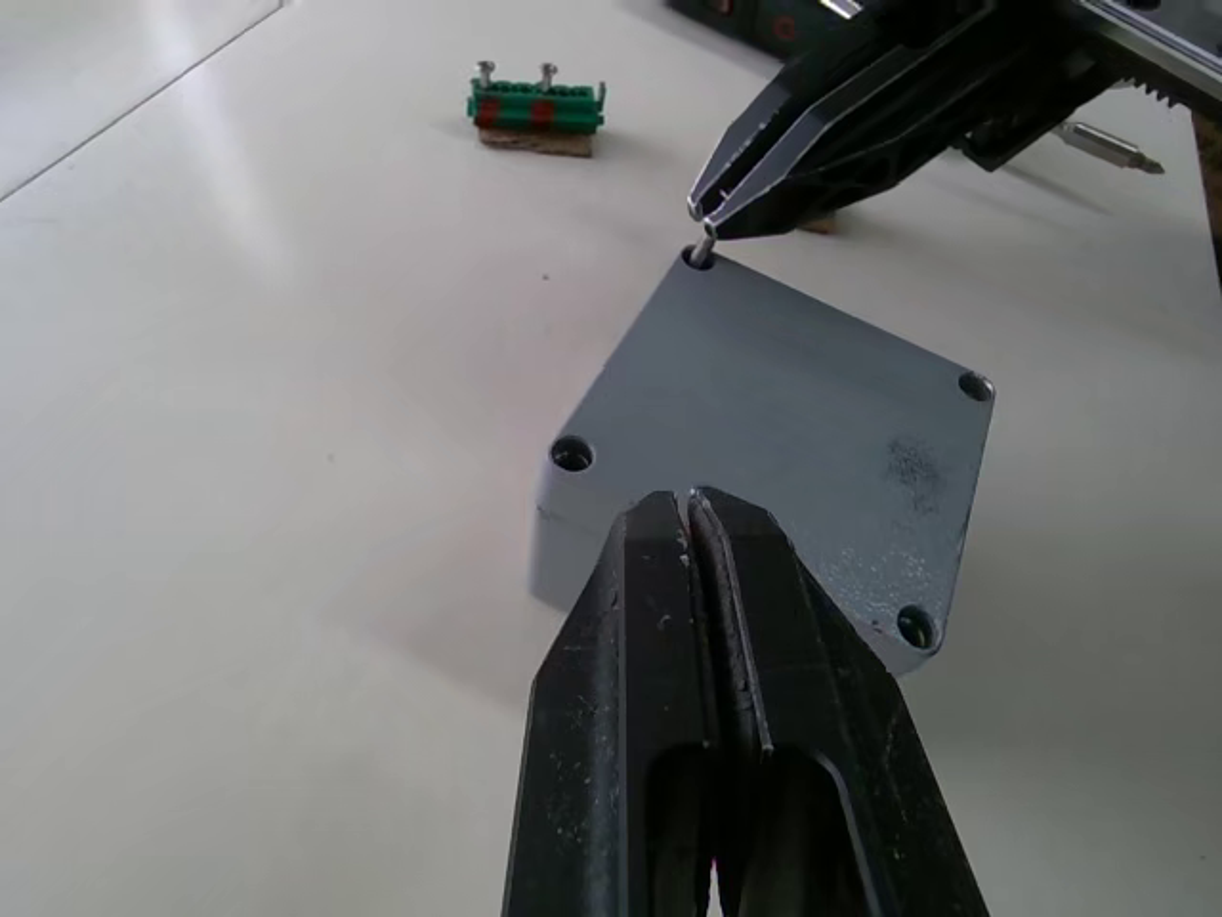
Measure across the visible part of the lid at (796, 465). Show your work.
Actual span ≈ 8.2 cm
Edges: (570, 418), (970, 502)
Span in the image = √((970 − 570)² + (502 − 418)²) = 409 px
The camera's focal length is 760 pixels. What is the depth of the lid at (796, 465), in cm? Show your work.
Depth = focal length × actual span / span in the image = 760 × 8.2 / 409 = 15.2 cm
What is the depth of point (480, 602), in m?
0.182
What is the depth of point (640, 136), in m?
0.295
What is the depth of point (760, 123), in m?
0.158
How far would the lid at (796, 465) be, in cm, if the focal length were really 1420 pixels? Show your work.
Depth = focal length × actual span / span in the image = 1420 × 8.2 / 409 = 28.5 cm
